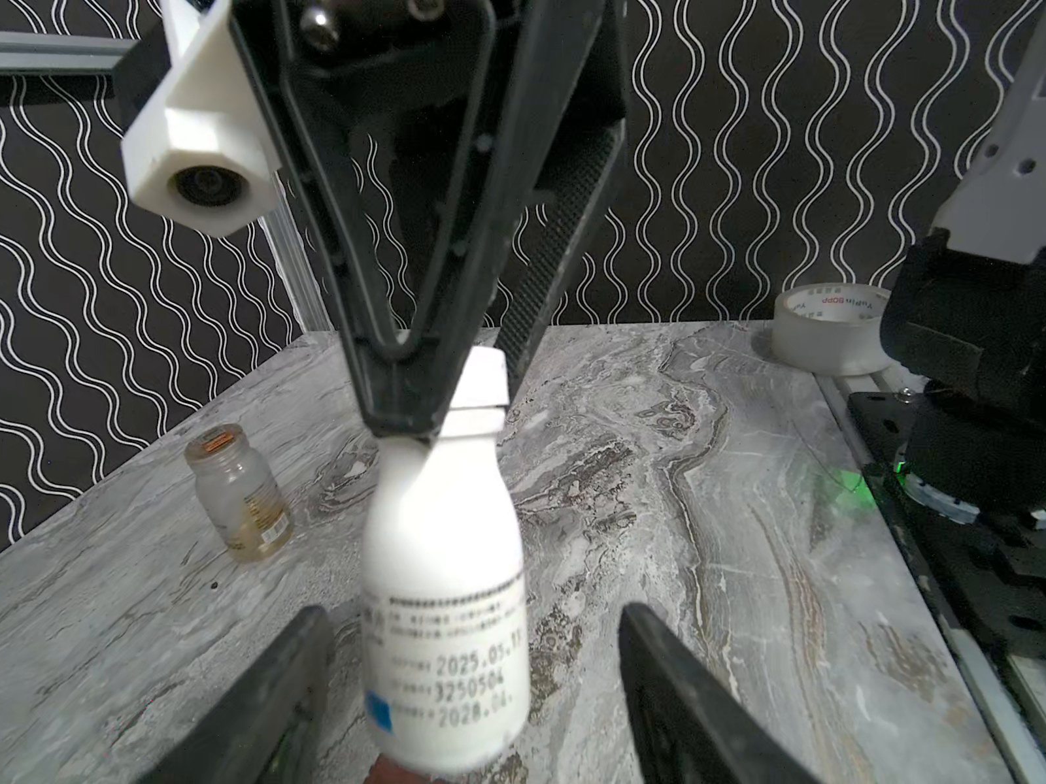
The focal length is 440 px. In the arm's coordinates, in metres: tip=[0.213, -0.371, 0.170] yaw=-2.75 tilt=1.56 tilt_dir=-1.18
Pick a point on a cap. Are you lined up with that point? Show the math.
Cap: pixel (481, 390)
Where the gripper would land if lowered vertically: (473, 621)
Gap right in the image ≈ 0.012 m
Gap up in the image ≈ 0.012 m
Image right, in the arm's axes = (cos(yaw), sin(yaw)) = (cos(-2.75), sin(-2.75)) = (-0.924, -0.382)
Image up, in the arm's axes = (-sin(yaw), cos(yaw)) = (0.382, -0.924)
Move = gap right · image right + gap up · image up = 0.012 · (-0.924, -0.382) + 0.012 · (0.382, -0.924) = (-0.007, -0.016) m
Target = tip + move = (0.213, -0.371) + (-0.007, -0.016) = (0.206, -0.387) m
Length of the move = √((-0.007)² + (-0.016)²) = 0.017 m
Lined up (within 0.02 m)? 0.017 < 0.02, so yes
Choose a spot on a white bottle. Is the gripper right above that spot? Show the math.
White bottle: pixel (446, 673)
Where the gripper would land if lowered vertically: (473, 621)
Gap right in the image ≈ -0.003 m
Gap up in the image ≈ -0.014 m
Image right, in the arm's axes = (cos(yaw), sin(yaw)) = (cos(-2.75), sin(-2.75)) = (-0.924, -0.382)
Image up, in the arm's axes = (-sin(yaw), cos(yaw)) = (0.382, -0.924)
Move = gap right · image right + gap up · image up = -0.003 · (-0.924, -0.382) + (-0.014) · (0.382, -0.924) = (-0.003, 0.014) m
Target = tip + move = (0.213, -0.371) + (-0.003, 0.014) = (0.210, -0.357) m
Length of the move = √((-0.003)² + 0.014²) = 0.014 m
Lined up (within 0.02 m)? 0.014 < 0.02, so yes
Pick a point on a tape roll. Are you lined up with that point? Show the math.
Tape roll: pixel (825, 333)
Where the gripper would land if lowered vertically: (473, 621)
Gap right in the image ≈ 0.296 m
Gap up in the image ≈ 0.292 m
Image right, in the arm's axes = (cos(yaw), sin(yaw)) = (cos(-2.75), sin(-2.75)) = (-0.924, -0.382)
Image up, in the arm's axes = (-sin(yaw), cos(yaw)) = (0.382, -0.924)
Move = gap right · image right + gap up · image up = 0.296 · (-0.924, -0.382) + 0.292 · (0.382, -0.924) = (-0.162, -0.383) m
Target = tip + move = (0.213, -0.371) + (-0.162, -0.383) = (0.051, -0.754) m
Length of the move = √((-0.162)² + (-0.383)²) = 0.416 m
Lined up (within 0.02 m)? 0.416 ≥ 0.02, so no
